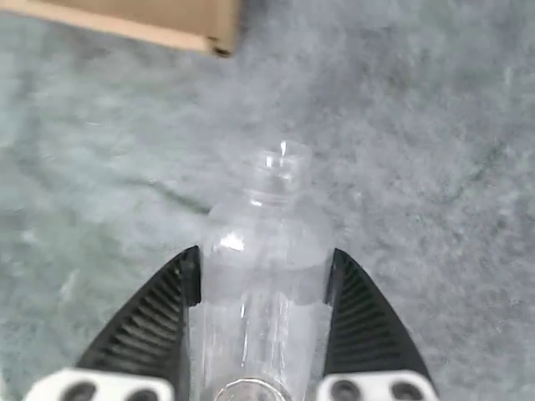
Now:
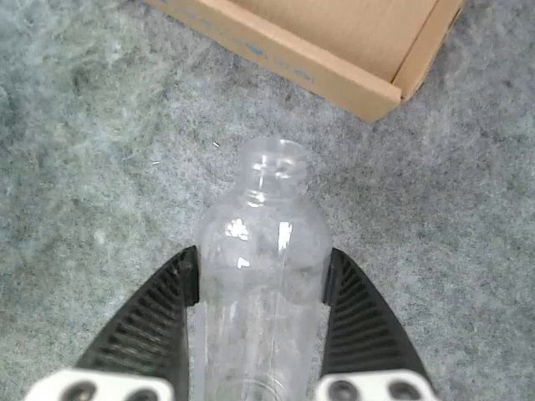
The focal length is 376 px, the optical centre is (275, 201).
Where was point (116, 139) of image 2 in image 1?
[2, 145]
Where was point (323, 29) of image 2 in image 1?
out of view
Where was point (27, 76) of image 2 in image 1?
out of view
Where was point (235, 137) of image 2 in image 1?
[110, 110]
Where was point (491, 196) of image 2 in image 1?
[372, 100]
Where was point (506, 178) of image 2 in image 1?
[384, 77]
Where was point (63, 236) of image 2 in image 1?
out of view
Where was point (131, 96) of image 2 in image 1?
out of view
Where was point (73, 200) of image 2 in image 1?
out of view
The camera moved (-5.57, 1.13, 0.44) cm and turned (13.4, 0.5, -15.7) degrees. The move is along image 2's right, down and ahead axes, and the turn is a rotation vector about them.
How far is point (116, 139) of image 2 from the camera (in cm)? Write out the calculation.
Same point in image 1: (2, 145)
Lens distortion: small
Corrected for the turn = (2, 145) rotated by (-13.4, -0.5, 15.7) degrees = (18, 162)
Shift in x = 18 - 116 = -98 px
Pixels from centre = 18 - 275 = -257 px
Depth = (focal length * move right - pixels from centre * move ahead) / shift = (376 * (-5.57) - (-257) * 0.44) / (-98) = (-2094.32 - (-113.08)) / (-98) = -1981.24 / (-98) = 20.2 cm
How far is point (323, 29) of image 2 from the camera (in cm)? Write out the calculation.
Same point in image 1: out of view, so can't triangulate
Estimated depth ~ 19.4 cm
